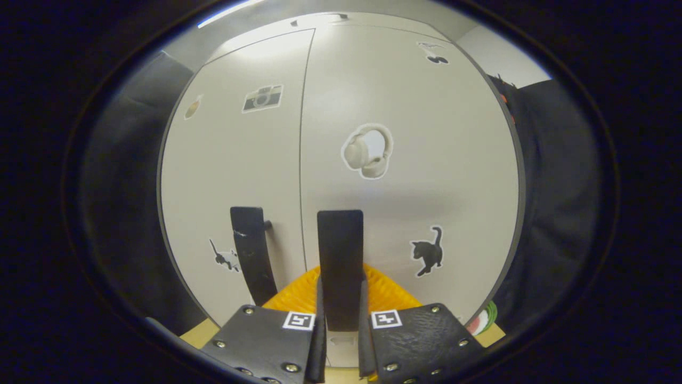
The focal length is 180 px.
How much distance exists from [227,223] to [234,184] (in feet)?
0.16

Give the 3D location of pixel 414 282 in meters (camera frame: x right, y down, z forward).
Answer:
(0.074, 0.101, 0.144)

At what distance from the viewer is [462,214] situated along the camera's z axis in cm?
13.7

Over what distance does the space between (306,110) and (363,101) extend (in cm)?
5.5

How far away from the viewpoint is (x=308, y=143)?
14.3 cm

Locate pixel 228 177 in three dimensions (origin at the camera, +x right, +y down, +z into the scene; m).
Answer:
(-0.117, -0.021, 0.148)

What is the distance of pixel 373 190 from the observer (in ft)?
0.47

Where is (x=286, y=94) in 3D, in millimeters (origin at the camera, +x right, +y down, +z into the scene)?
(-58, -119, 142)

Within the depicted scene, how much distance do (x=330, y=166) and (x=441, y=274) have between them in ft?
0.56

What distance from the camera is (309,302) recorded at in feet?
0.27

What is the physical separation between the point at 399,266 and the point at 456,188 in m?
0.10

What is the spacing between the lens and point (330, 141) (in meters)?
0.14

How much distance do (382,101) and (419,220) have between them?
130 millimetres

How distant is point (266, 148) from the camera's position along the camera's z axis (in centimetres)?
14.5

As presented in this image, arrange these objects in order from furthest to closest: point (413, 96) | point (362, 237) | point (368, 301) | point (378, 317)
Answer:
1. point (413, 96)
2. point (362, 237)
3. point (368, 301)
4. point (378, 317)

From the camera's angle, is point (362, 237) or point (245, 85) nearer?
point (362, 237)

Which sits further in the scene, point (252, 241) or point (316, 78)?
point (316, 78)

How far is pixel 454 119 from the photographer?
13.2 centimetres

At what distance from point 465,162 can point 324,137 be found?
5.48 inches

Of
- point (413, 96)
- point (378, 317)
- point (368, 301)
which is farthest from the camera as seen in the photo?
point (413, 96)

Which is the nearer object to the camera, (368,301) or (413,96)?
(368,301)

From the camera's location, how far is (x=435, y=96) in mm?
132

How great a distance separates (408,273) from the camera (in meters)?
0.14
